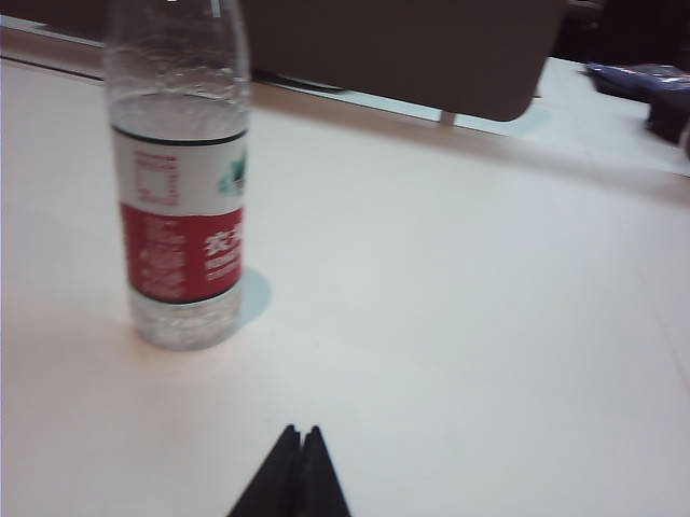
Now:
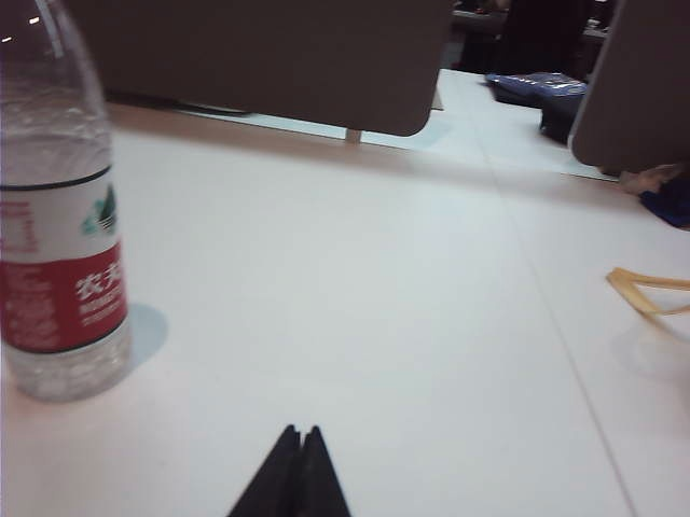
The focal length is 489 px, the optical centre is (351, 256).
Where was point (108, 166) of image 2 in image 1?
[245, 129]
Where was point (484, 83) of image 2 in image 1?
[584, 72]
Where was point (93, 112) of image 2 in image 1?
[240, 74]
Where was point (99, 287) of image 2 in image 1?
[225, 245]
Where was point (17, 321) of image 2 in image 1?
[148, 270]
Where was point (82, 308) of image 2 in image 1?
[208, 264]
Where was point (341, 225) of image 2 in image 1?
[435, 208]
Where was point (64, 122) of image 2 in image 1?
[214, 82]
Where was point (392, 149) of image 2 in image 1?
[487, 134]
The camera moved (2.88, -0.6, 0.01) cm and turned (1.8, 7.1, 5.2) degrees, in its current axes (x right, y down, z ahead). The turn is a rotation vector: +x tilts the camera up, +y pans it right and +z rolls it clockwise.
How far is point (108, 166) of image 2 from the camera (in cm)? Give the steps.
Match in image 1: (245, 129)
Lens distortion: small
With the camera's turn undone = (245, 129) rotated by (-1.8, -7.1, -5.2) degrees = (170, 154)
Parallax in x = 170 - 108 = 62 px
Pixels from centre = 170 - 351 = -181 px
Depth = (focal length × move right - pixels from centre × move ahead) / parallax = (489 × 2.88 - (-181) × 0.01) / 62 = (1408.32 - (-1.81)) / 62 = 1410.13 / 62 = 22.7 cm
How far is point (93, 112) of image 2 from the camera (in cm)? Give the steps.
Match in image 1: (240, 74)
Lens distortion: small
With the camera's turn undone = (240, 74) rotated by (-1.8, -7.1, -5.2) degrees = (160, 98)
Parallax in x = 160 - 93 = 67 px
Pixels from centre = 160 - 351 = -191 px
Depth = (focal length × move right - pixels from centre × move ahead) / parallax = (489 × 2.88 - (-191) × 0.01) / 67 = (1408.32 - (-1.91)) / 67 = 1410.23 / 67 = 21.0 cm
